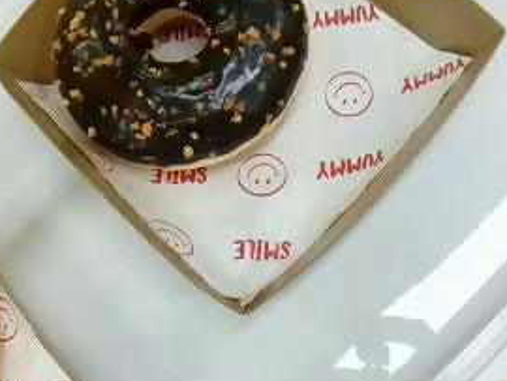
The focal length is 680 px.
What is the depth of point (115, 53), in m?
0.234
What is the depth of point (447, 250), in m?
0.229
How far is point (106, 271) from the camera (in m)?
0.256
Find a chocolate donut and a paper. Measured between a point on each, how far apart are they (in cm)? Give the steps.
Chocolate donut: pixel (153, 111), depth ≈ 23.0 cm
Paper: pixel (241, 218), depth ≈ 24.7 cm
Offset in the image plane ≈ 4.8 cm
Depth offset = 24.7 - 23.0 = 1.7 cm
Straight-line distance = √(offset in the image plane² + depth offset²) = √(4.8² + 1.7²) = 5.1 cm
